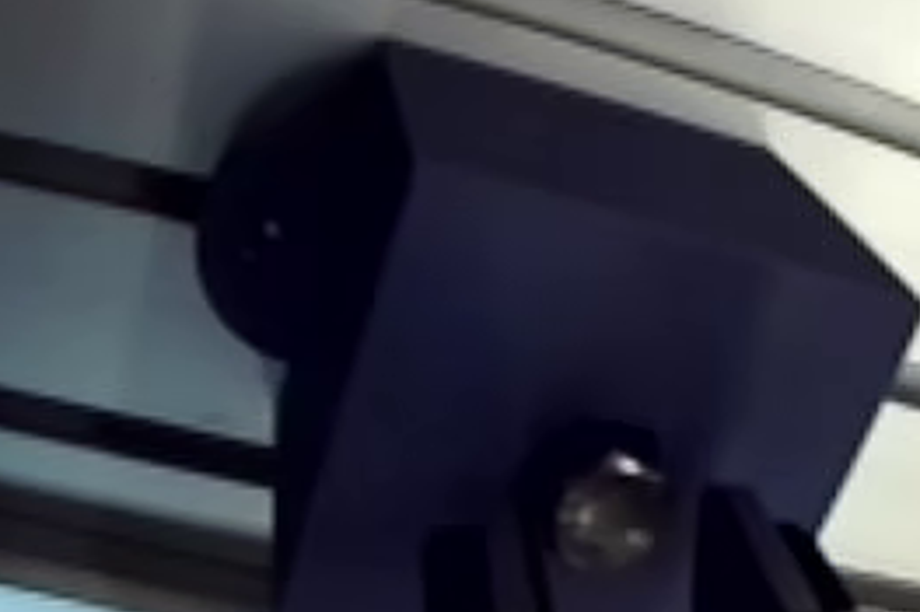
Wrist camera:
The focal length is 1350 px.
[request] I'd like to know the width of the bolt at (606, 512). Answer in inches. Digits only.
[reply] 0.6
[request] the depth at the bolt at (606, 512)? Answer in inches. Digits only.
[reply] 6.8
